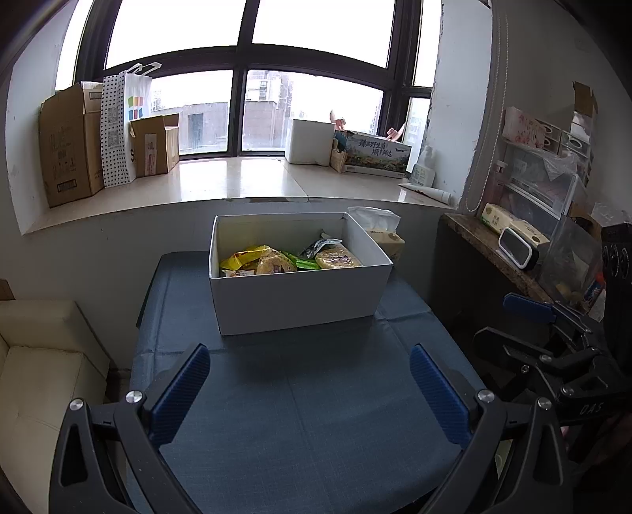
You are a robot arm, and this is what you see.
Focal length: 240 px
shallower of the spot at pixel (258, 261) and the blue-covered table near (308, 415):
The blue-covered table near (308, 415)
distant one of the spot at pixel (141, 329), the spot at pixel (157, 140):
The spot at pixel (157, 140)
sensor-to-spot at pixel (387, 307) distance:
48 cm
farther one between the spot at pixel (311, 159) and the white open box near (296, 301):
The spot at pixel (311, 159)
the spot at pixel (410, 163) depth from viewpoint:
97 cm
camera-to-spot at pixel (270, 158) distance:
92 cm
